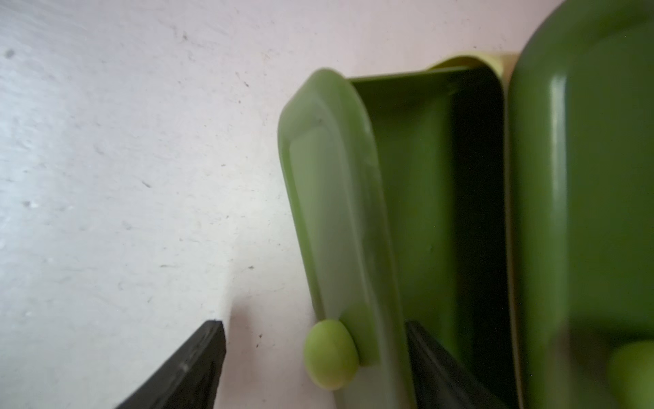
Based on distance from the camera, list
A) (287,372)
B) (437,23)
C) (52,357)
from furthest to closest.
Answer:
1. (437,23)
2. (287,372)
3. (52,357)

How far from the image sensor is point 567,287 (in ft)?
0.243

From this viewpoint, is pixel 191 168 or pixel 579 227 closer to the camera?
pixel 579 227

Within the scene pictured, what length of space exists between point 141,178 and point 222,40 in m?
0.068

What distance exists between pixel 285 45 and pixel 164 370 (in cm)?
13.7

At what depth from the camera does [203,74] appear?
0.104 m

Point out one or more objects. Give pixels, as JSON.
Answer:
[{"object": "bottom drawer", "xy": [332, 198]}]

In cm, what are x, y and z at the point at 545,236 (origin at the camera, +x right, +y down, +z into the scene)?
(7.4, 1.0, 7.4)

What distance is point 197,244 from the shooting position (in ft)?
0.348

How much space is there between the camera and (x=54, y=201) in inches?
3.35

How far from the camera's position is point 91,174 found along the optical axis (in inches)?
3.51

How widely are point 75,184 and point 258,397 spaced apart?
12.5cm

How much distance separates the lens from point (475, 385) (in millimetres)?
62

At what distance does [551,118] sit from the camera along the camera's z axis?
0.223 feet

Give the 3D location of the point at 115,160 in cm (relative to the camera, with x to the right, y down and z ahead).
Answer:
(-8.1, -1.7, 9.2)

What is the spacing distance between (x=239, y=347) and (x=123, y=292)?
2.24 inches

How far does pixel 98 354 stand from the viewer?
9.3 centimetres

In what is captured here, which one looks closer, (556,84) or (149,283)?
(556,84)
